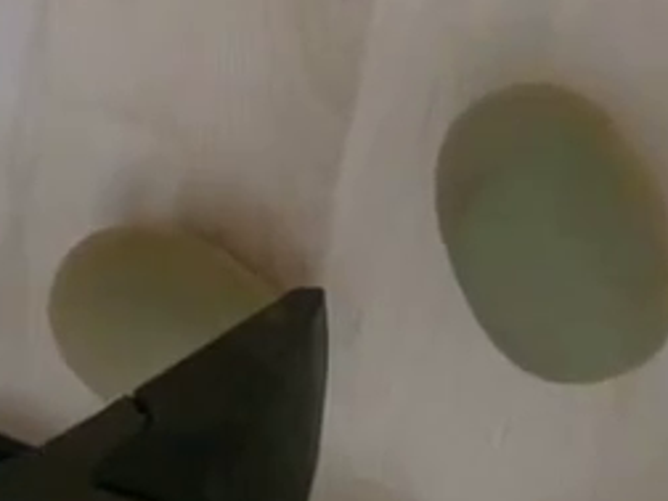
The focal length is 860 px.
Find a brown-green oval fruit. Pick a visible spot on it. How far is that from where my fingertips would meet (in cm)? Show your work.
Where the fingertips would meet: pixel (512, 322), depth ≈ 10.9 cm
Brown-green oval fruit: pixel (560, 234), depth ≈ 19.6 cm
Forward = object depth − fingertip depth = 19.6 − 10.9 = 8.7 cm
Right of the fingertips ≈ 1.9 cm
Down from the fingertips ≈ -0.5 cm
Straight-line distance = √(forward² + right² + down²) = √(8.7² + 1.9² + (-0.5)²) = 8.9 cm
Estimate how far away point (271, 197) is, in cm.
25.9
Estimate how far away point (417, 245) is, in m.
0.25
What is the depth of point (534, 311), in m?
0.20
